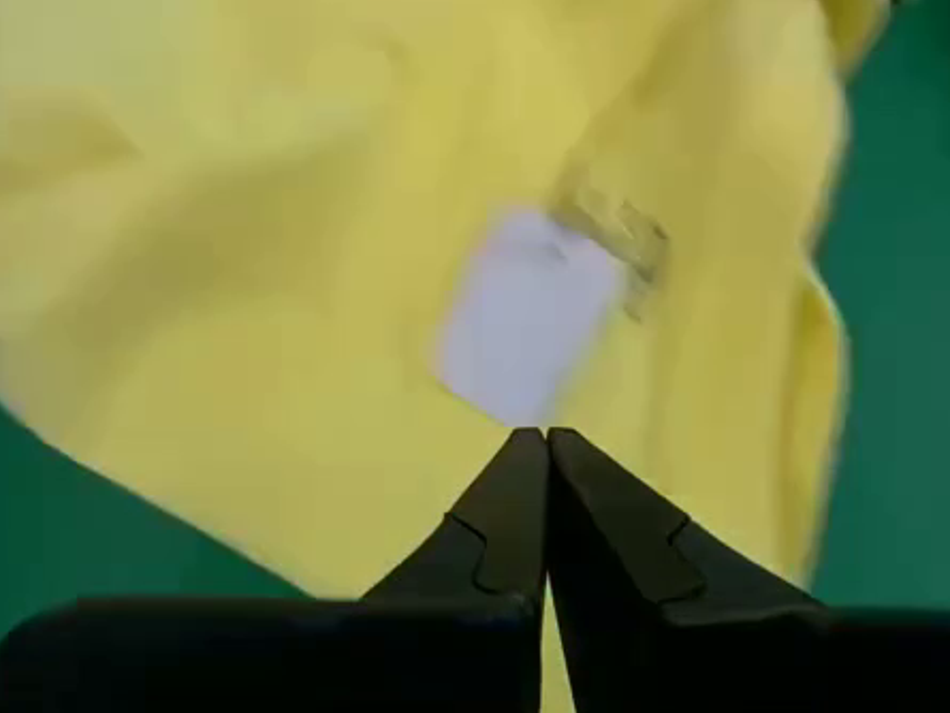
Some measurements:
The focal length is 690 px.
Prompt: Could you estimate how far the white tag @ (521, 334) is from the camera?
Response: 16.7 cm.

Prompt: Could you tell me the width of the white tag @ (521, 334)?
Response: 3.3 cm.

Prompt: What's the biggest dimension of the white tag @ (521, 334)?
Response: 5.0 cm.

